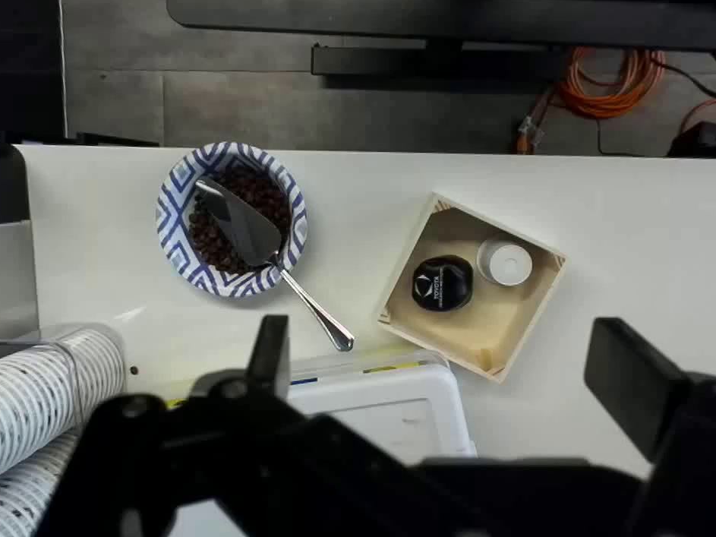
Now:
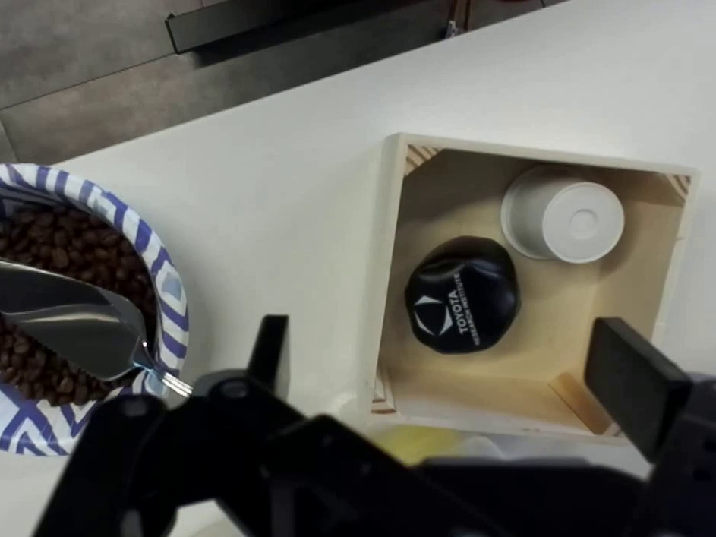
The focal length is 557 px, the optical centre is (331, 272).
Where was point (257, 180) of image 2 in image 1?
[359, 191]
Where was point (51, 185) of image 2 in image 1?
[264, 162]
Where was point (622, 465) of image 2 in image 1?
[501, 414]
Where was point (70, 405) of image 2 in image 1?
[225, 272]
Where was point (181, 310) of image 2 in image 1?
[302, 242]
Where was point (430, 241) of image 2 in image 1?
[436, 252]
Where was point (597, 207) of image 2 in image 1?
[519, 259]
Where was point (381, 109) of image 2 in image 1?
[434, 177]
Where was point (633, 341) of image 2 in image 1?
on the gripper
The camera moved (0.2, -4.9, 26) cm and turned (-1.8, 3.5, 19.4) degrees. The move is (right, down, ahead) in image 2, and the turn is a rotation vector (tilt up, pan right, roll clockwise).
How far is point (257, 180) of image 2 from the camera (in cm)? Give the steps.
In image 1: (359, 191)
Lens distortion: small
Corrected for the turn = (359, 191) rotated by (1.8, -3.5, -19.4) degrees = (294, 174)
Disparity in x = 294 - 257 = 37 px
Pixels from centre = 294 - 331 = -37 px
Depth = (focal length * move right - pixels from centre * move ahead) / disparity = (557 * 0.2 - (-37) * 26) / 37 = (111.4 - (-962)) / 37 = 1073.4 / 37 = 29.0 cm
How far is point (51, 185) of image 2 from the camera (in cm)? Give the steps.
In image 1: (264, 162)
Lens distortion: small
Corrected for the turn = (264, 162) rotated by (1.8, -3.5, -19.4) degrees = (193, 178)
Disparity in x = 193 - 51 = 142 px
Pixels from centre = 193 - 331 = -138 px
Depth = (focal length * move right - pixels from centre * move ahead) / disparity = (557 * 0.2 - (-138) * 26) / 142 = (111.4 - (-3588)) / 142 = 3699.4 / 142 = 26.1 cm
